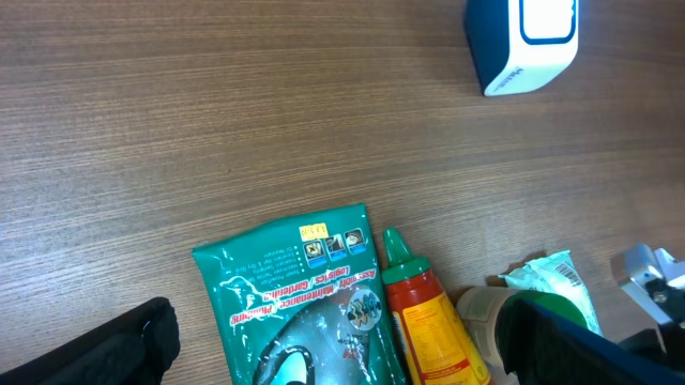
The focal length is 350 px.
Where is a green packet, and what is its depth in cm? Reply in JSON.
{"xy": [291, 274], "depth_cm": 26.3}
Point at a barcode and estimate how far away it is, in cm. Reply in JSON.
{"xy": [564, 268], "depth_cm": 35.3}
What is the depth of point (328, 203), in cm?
30.2
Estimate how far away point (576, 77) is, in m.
0.422
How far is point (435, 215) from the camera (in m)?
0.330
